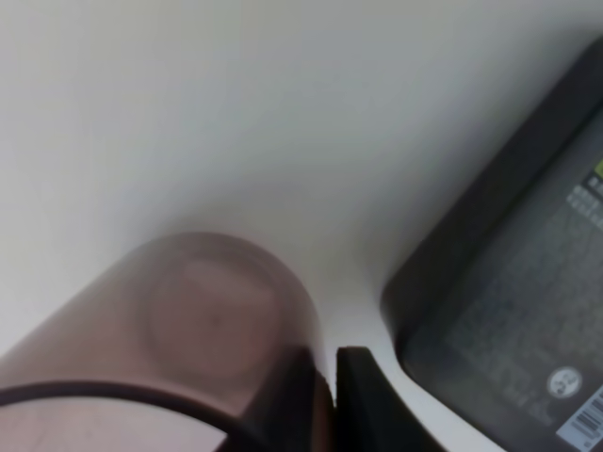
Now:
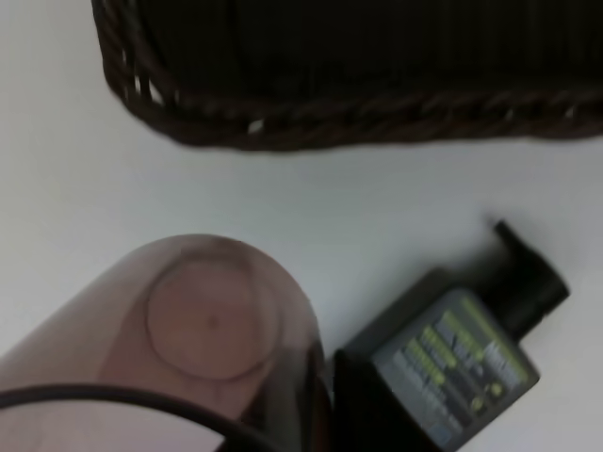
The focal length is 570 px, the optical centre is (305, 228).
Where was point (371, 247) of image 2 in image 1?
[485, 29]
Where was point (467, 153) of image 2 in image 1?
out of view
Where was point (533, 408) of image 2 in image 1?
out of view
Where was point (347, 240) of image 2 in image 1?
[436, 26]
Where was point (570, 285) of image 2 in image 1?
out of view
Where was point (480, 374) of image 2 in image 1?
out of view
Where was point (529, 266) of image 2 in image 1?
out of view
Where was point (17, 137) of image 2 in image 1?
out of view
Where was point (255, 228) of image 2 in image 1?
[263, 39]
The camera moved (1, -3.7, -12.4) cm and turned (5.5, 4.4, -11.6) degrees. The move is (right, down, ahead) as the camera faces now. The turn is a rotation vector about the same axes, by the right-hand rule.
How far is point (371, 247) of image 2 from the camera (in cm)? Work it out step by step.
In image 1: (485, 29)
Lens distortion: small
Without the rotation = (485, 29) rotated by (-5.5, -4.4, 11.6) degrees = (463, 126)
Shift in y = 126 - 247 = -121 px
Pixels from centre = 126 - 228 = -102 px
Depth = (focal length * move down - pixels from centre * move ahead) / shift = (570 * (-3.7) - (-102) * (-12.4)) / (-121) = (-2109 - 1264.8) / (-121) = -3373.8 / (-121) = 27.9 cm
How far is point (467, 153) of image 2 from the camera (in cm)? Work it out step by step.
In image 1: out of view, so can't triangulate
Estimated depth ≈ 27.7 cm
